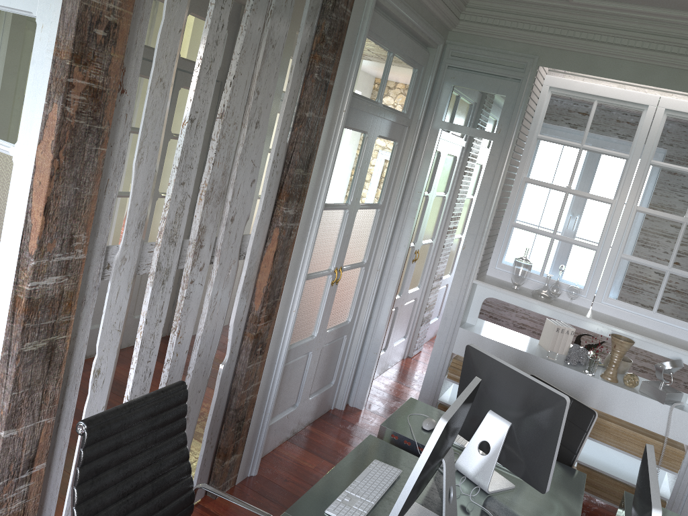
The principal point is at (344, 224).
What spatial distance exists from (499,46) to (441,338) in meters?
2.01

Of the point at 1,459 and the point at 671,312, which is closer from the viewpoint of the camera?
the point at 1,459

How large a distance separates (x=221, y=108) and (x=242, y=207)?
47 centimetres

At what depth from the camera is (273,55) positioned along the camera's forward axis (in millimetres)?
2420

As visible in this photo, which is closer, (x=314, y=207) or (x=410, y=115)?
(x=314, y=207)

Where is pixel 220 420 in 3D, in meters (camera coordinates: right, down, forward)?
(-0.60, 0.96, 2.91)

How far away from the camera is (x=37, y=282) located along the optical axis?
1674 mm

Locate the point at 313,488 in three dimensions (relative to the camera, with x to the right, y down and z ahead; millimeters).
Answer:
(-106, 916, 2063)

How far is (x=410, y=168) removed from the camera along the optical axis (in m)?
4.18

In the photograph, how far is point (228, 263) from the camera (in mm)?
2573

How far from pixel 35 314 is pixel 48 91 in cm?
63

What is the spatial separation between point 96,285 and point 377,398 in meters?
3.18

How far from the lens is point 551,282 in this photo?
13.6 feet

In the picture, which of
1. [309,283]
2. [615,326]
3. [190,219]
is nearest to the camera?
[309,283]

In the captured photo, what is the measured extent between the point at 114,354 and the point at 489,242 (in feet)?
8.91

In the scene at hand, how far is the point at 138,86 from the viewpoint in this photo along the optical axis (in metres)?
4.92

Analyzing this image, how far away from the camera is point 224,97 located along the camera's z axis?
2243 millimetres

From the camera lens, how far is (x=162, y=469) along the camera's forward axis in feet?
6.19

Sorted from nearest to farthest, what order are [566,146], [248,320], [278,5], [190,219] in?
[278,5]
[248,320]
[566,146]
[190,219]

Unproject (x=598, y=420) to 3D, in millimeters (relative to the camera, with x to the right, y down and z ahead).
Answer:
(1598, 1229, 3728)

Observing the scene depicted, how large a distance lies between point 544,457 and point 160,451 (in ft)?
4.59

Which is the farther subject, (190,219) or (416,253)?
(416,253)

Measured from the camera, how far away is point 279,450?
361cm
